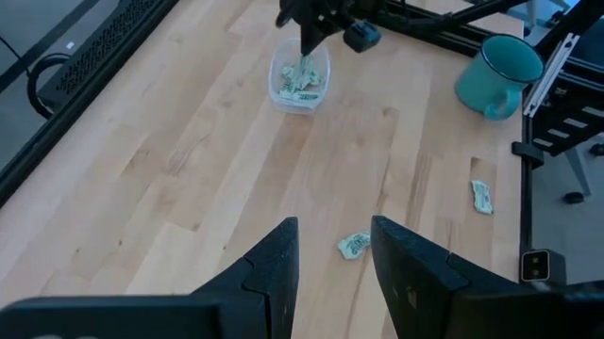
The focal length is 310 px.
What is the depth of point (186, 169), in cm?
45.7
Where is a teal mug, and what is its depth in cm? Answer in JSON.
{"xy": [506, 66], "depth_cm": 53.9}
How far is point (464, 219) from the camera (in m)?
0.475
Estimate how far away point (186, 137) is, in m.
0.480
